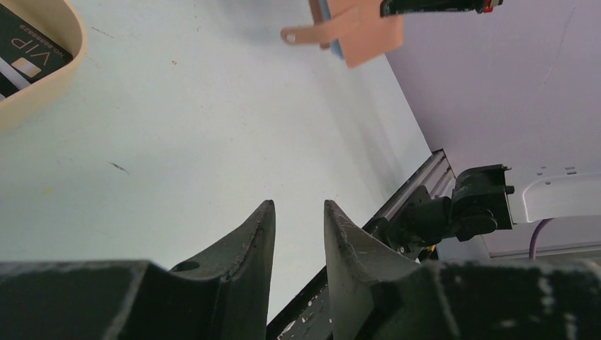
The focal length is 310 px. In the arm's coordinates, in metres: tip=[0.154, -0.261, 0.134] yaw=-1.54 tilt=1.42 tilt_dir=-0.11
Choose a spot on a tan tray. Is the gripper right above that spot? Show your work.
Tan tray: pixel (49, 17)
Spot straight below the gripper: (183, 251)
Gap right in the image ≈ -0.126 m
Gap up in the image ≈ 0.122 m
Image right, in the arm's axes = (cos(yaw), sin(yaw)) = (cos(-1.54), sin(-1.54)) = (0.031, -1.000)
Image up, in the arm's axes = (-sin(yaw), cos(yaw)) = (1.000, 0.031)
Move = gap right × image right + gap up × image up = -0.126 × (0.031, -1.000) + 0.122 × (1.000, 0.031) = (0.118, 0.130) m
New position = tip + move = (0.154, -0.261) + (0.118, 0.130) = (0.272, -0.131) m
Length of the move = √(0.118² + 0.130²) = 0.176 m
Lined up (within 0.02 m)? 0.176 ≥ 0.02, so no
